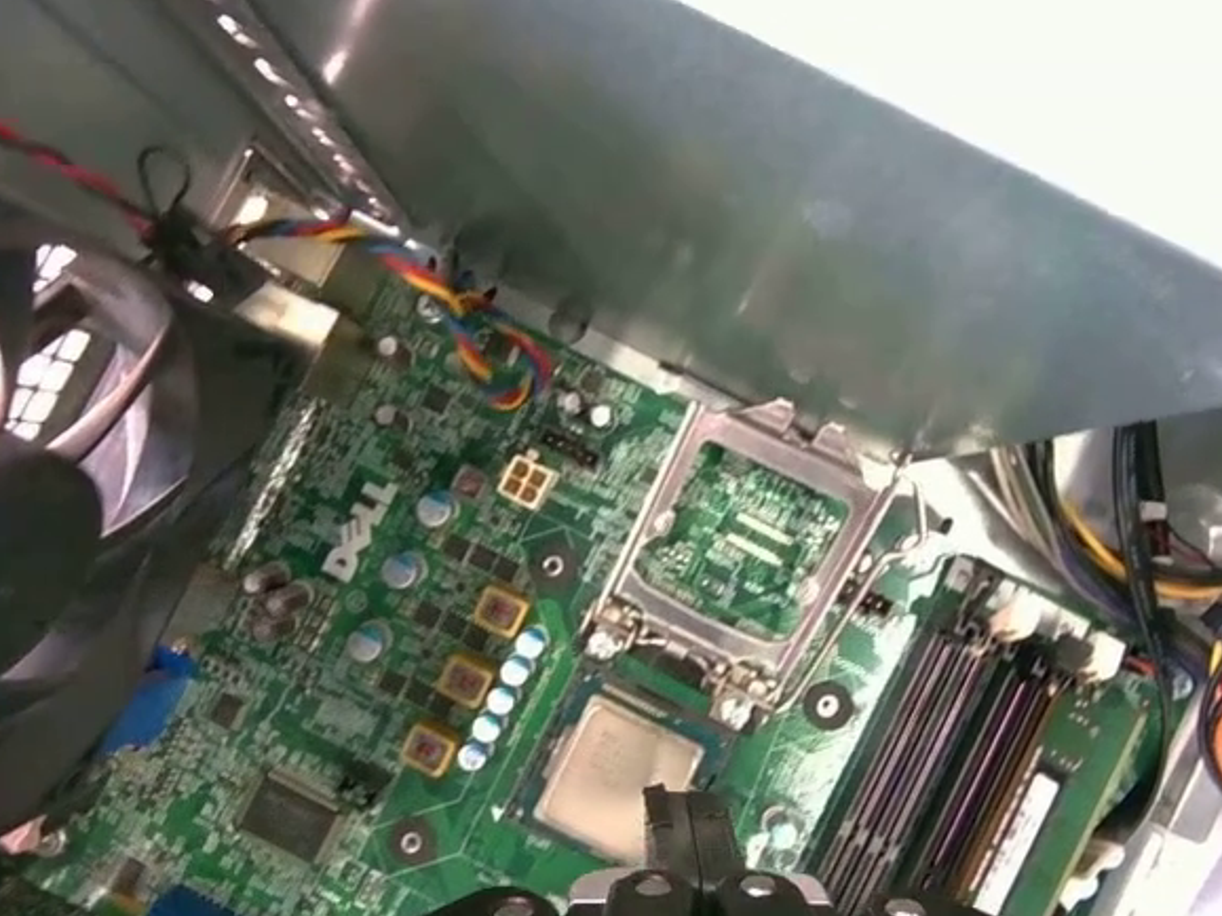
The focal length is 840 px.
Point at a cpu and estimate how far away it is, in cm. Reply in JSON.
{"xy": [617, 773], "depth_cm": 19.6}
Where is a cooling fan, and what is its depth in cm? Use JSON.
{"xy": [45, 492], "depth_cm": 10.9}
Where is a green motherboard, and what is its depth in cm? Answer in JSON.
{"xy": [364, 661], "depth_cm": 20.3}
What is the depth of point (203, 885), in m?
0.20
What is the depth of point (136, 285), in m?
0.12
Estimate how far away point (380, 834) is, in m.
0.20
